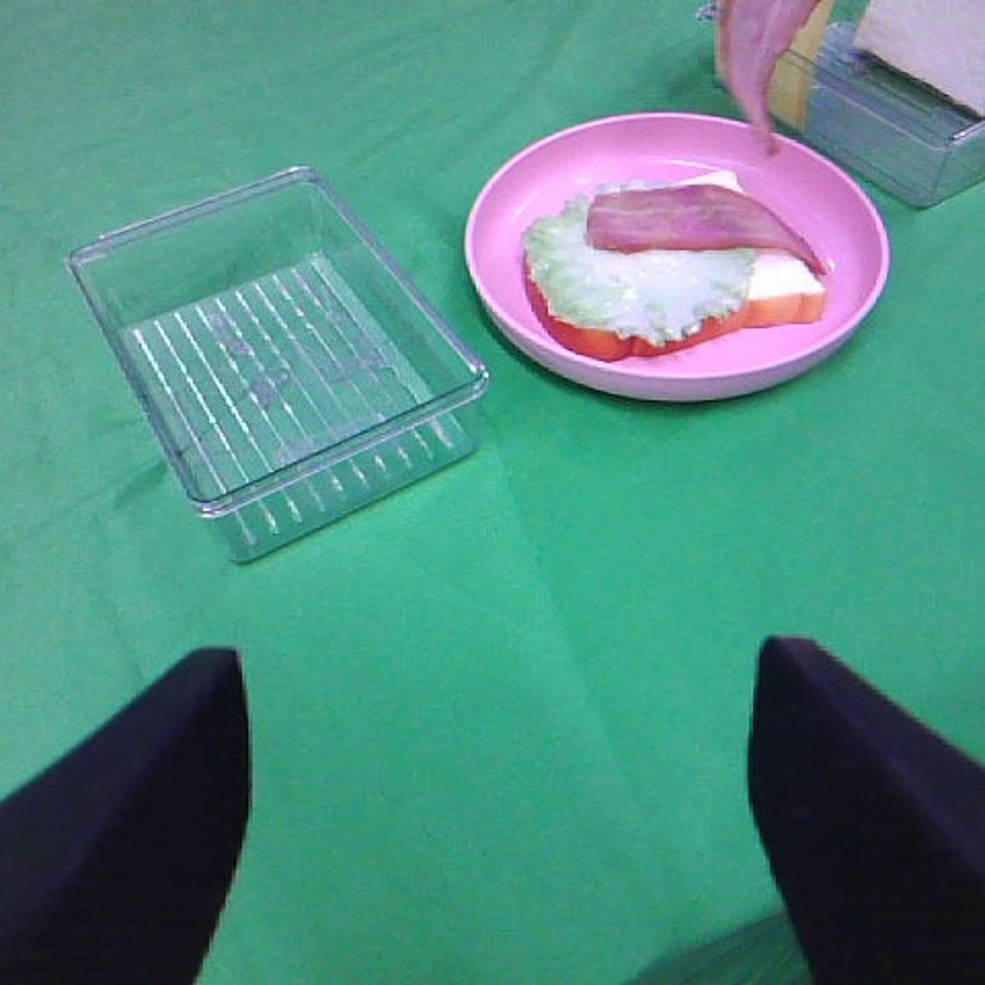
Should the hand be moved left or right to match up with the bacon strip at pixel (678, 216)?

The bacon strip at pixel (678, 216)? right.

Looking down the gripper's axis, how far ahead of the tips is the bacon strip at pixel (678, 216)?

About 42.6 cm.

